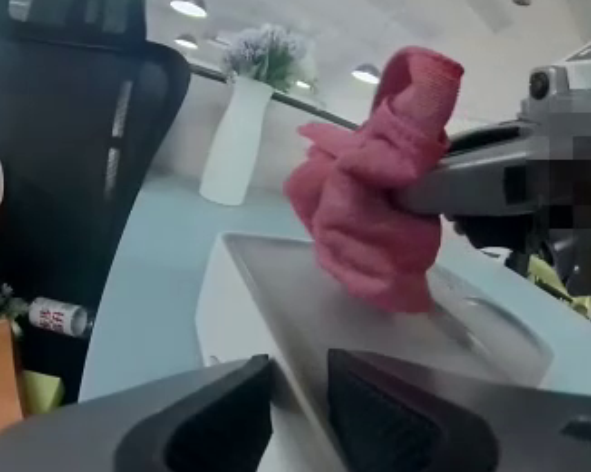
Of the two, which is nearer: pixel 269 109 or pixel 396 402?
pixel 396 402

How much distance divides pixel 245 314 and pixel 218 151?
41.6 cm

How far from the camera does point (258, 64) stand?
1.297 feet

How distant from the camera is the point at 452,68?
0.308 ft

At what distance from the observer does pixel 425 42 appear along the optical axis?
11.745 feet

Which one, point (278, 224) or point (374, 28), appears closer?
point (278, 224)

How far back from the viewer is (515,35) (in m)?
2.440

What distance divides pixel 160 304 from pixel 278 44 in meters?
0.412

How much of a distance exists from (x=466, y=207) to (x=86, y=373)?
24.9cm

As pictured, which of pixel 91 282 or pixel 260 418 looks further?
pixel 91 282

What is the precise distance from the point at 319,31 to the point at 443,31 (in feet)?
6.912

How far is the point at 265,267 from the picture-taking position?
0.166m

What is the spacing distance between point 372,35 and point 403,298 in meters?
5.122

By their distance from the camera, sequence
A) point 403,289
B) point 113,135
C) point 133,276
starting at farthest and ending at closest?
point 113,135 → point 133,276 → point 403,289

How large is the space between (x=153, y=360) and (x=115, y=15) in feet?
1.698

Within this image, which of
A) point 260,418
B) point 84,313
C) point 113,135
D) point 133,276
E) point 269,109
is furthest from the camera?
point 269,109

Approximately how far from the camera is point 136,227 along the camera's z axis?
0.330 metres

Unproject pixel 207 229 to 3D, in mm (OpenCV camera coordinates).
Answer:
(-131, -8, 397)

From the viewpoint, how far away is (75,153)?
1.248 feet

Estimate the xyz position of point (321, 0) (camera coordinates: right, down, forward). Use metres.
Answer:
(0.425, -3.636, 3.366)

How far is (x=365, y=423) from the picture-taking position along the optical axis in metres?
0.078

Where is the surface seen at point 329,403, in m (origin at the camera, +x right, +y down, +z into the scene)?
(0.014, 0.068, 0.102)

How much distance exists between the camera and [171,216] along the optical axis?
0.392 m
